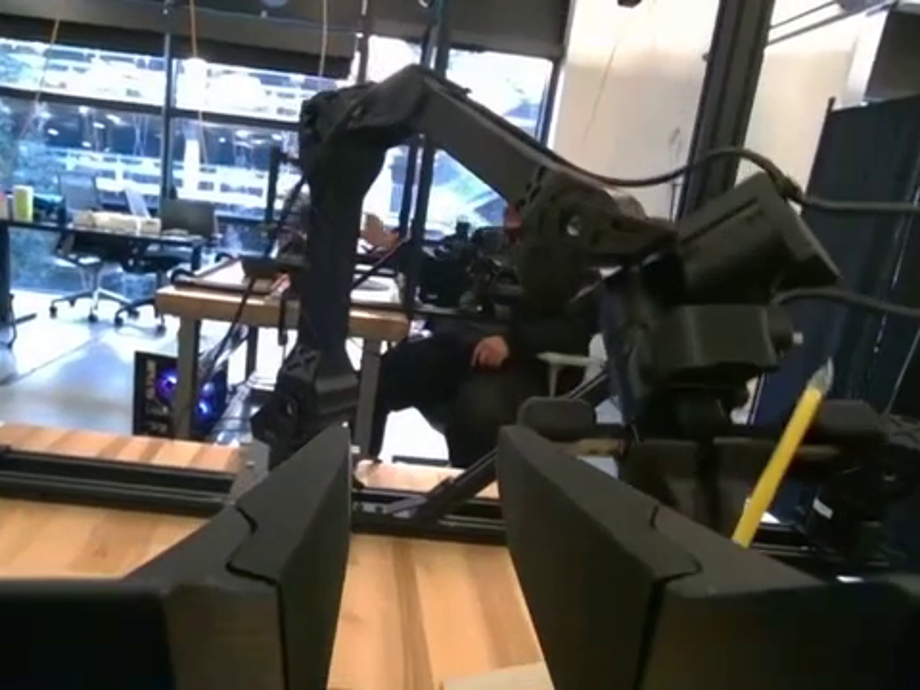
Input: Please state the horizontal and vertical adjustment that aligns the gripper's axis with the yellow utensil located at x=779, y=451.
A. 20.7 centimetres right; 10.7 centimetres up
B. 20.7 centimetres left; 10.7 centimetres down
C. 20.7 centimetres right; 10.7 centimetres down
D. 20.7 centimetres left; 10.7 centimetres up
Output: C
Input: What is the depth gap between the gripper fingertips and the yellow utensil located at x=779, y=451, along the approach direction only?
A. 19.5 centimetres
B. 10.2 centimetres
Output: A
